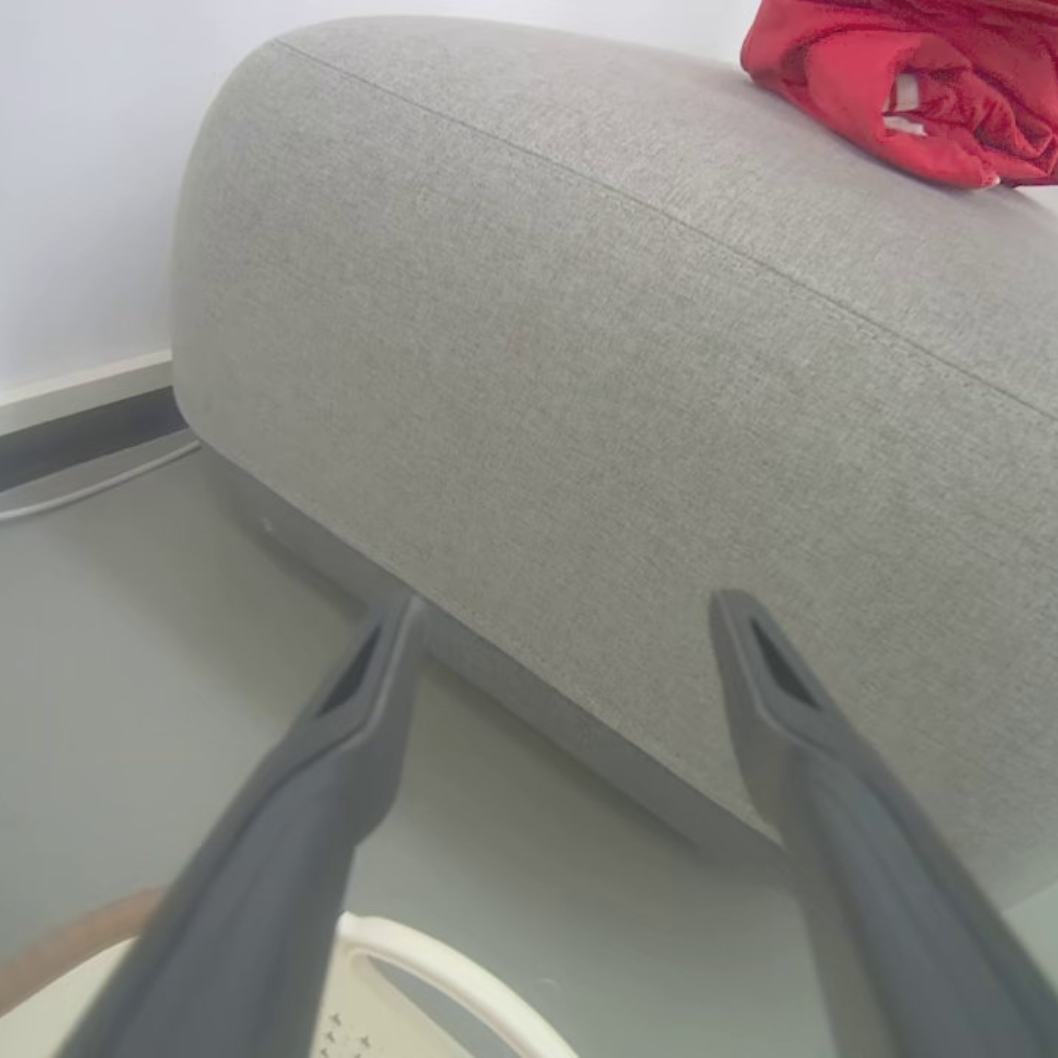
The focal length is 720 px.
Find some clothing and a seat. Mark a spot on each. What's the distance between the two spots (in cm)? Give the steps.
Clothing: at (929, 74), depth ≈ 34.4 cm
Seat: at (667, 369), depth ≈ 28.0 cm
Offset across the image ≈ 21.4 cm
Depth offset = 34.4 - 28.0 = 6.4 cm
Total distance = √(offset across the image² + depth offset²) = √(21.4² + 6.4²) = 22.3 cm
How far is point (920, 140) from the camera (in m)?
0.336
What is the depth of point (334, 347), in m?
0.347
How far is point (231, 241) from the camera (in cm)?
35.9
